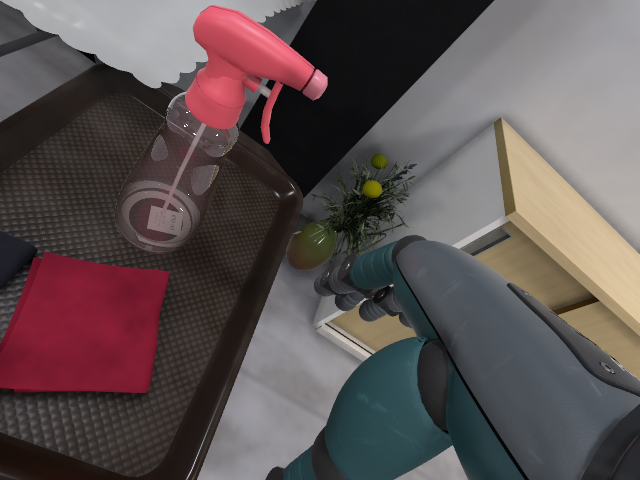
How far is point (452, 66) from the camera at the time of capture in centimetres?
100.1

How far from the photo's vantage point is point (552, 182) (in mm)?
1024

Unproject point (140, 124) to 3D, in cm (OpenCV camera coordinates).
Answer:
(-22.5, -14.5, 45.7)

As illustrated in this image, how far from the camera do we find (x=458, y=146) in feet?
3.771

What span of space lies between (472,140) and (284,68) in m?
1.022

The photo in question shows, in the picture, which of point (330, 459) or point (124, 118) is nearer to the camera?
point (330, 459)

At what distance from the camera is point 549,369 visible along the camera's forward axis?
0.073 m

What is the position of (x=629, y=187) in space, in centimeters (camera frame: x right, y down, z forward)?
(92.7, -15.7, 109.1)

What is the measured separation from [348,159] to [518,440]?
4.161 feet

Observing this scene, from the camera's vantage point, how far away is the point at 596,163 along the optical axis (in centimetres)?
107.0

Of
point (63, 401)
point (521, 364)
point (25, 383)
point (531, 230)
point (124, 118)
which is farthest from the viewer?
point (531, 230)

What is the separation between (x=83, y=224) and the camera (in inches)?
14.17

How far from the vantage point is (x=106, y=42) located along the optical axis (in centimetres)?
41.4

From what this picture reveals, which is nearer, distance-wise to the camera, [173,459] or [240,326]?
[173,459]

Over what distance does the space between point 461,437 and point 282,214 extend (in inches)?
17.78

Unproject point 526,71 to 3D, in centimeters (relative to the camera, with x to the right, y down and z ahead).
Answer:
(54.5, -44.5, 96.1)

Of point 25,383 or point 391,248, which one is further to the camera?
point 25,383

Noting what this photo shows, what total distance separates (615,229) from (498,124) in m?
0.570

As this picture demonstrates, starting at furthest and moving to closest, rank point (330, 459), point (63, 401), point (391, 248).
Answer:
1. point (63, 401)
2. point (391, 248)
3. point (330, 459)

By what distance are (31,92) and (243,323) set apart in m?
1.202

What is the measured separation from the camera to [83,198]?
372 mm

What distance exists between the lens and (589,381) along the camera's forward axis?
71mm

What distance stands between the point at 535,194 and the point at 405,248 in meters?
0.896
